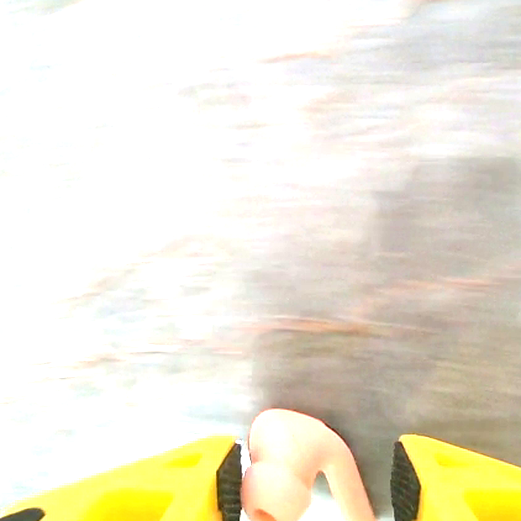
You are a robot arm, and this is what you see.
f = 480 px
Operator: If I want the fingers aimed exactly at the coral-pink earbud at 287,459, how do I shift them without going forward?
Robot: 0.6 cm left and 0.0 cm down.
